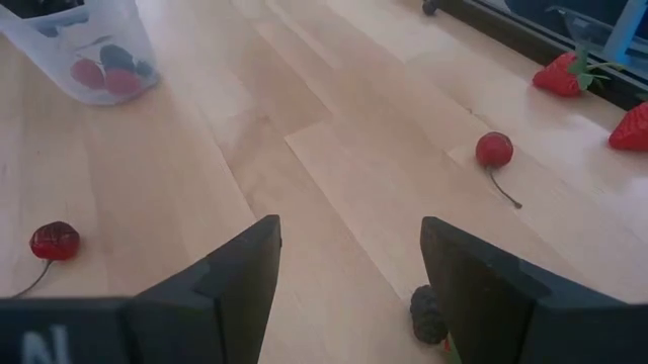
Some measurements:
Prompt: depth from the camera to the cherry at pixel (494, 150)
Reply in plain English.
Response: Relative to the camera, the cherry at pixel (494, 150) sits at a depth of 21.4 centimeters.

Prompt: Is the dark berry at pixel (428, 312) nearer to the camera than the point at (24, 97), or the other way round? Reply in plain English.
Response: Of the point at (24, 97) and the dark berry at pixel (428, 312), nearest the camera position is the dark berry at pixel (428, 312).

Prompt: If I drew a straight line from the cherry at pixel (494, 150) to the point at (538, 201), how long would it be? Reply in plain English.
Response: Taking depth into account, the cherry at pixel (494, 150) and the point at (538, 201) are 4.1 centimeters apart.

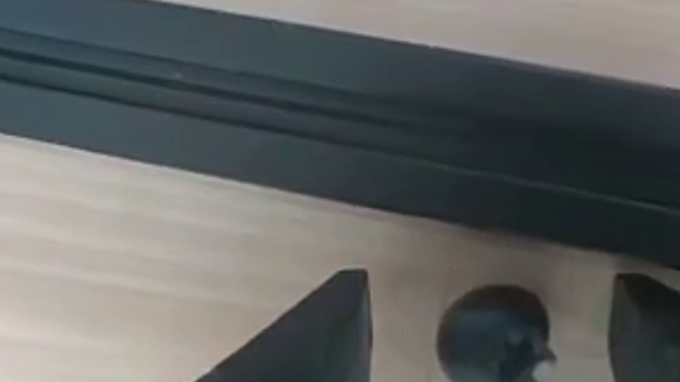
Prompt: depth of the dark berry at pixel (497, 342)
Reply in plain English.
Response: Relative to the camera, the dark berry at pixel (497, 342) sits at a depth of 8.9 centimeters.

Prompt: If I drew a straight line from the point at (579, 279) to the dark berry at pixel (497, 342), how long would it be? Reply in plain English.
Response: Taking depth into account, the point at (579, 279) and the dark berry at pixel (497, 342) are 1.2 centimeters apart.

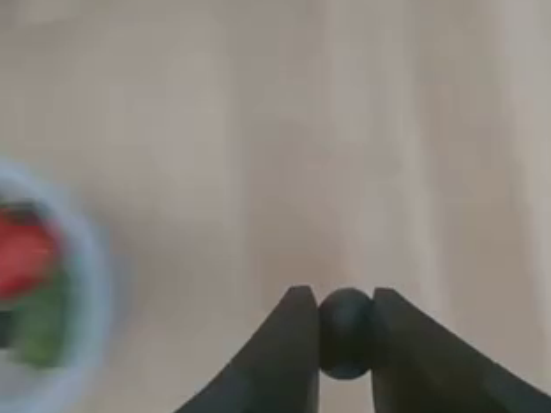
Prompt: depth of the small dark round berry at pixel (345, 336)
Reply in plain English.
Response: Relative to the camera, the small dark round berry at pixel (345, 336) sits at a depth of 9.7 centimeters.

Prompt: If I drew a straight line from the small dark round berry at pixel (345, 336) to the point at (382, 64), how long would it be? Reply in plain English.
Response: Taking depth into account, the small dark round berry at pixel (345, 336) and the point at (382, 64) are 21.6 centimeters apart.

